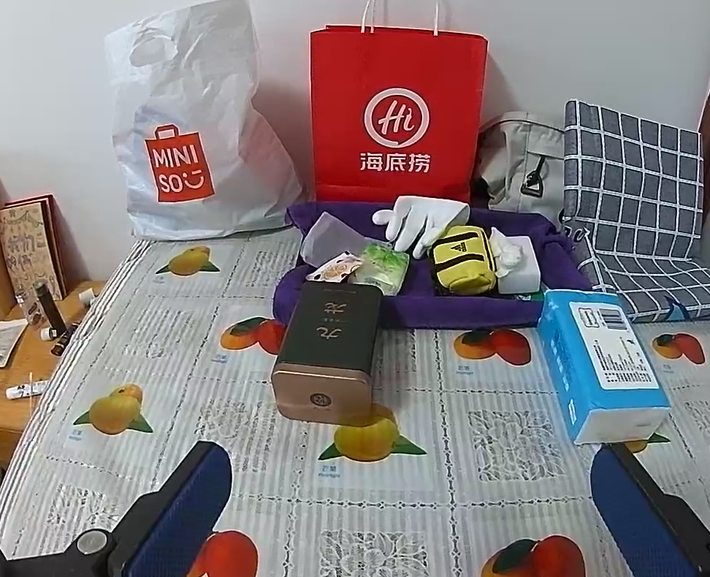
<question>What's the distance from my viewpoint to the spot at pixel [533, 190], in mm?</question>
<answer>The depth is 606 millimetres.</answer>
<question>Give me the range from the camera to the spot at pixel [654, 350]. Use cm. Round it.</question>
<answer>43 centimetres from the camera.</answer>
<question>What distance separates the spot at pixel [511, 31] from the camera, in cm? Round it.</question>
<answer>Around 59 centimetres.</answer>
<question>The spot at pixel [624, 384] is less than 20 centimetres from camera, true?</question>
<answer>No</answer>
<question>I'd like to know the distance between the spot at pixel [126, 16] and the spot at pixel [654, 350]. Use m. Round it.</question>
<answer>I'd say 0.90 metres.</answer>
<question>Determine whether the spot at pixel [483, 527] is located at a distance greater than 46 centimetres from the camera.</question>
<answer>No</answer>
